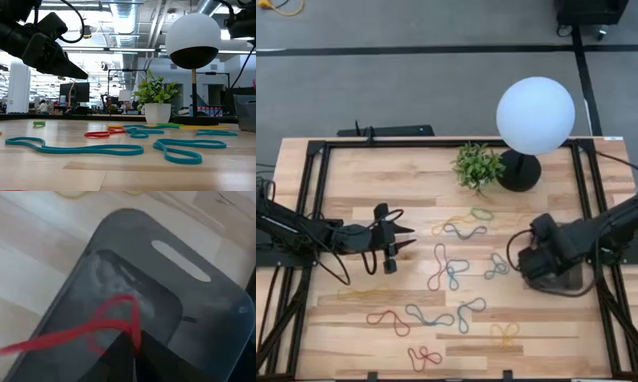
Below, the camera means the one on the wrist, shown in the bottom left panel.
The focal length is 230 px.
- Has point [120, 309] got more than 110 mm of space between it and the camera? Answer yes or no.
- Yes
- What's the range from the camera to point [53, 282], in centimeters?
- About 21.3 cm
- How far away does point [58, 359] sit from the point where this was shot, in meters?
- About 0.212 m
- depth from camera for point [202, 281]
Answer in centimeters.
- About 26.5 cm
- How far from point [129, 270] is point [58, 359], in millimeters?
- About 111 mm
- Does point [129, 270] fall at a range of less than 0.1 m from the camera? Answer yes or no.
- No
